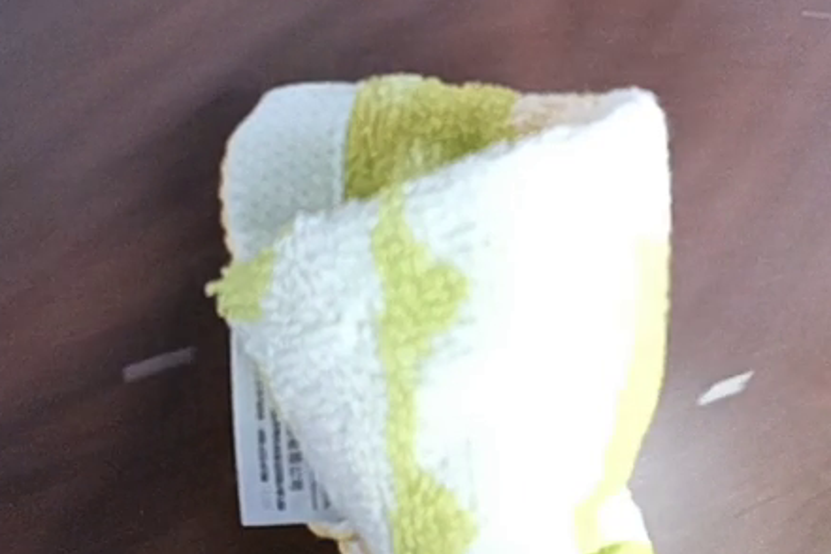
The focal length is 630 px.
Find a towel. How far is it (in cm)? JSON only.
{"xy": [443, 283], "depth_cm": 6.6}
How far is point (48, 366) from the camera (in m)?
0.099
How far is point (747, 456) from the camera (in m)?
0.142
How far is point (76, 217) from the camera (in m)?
0.107
